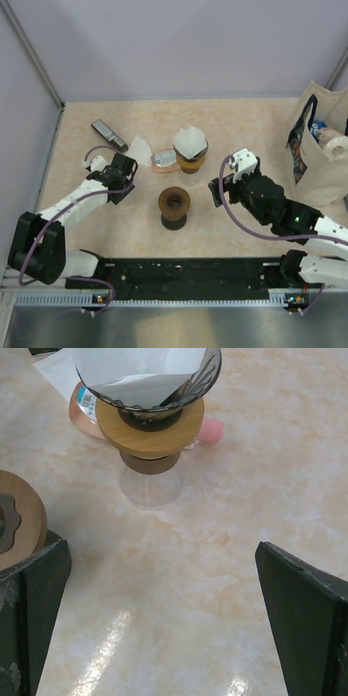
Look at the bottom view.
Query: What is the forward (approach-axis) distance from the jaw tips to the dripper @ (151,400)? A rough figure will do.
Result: 12 centimeters
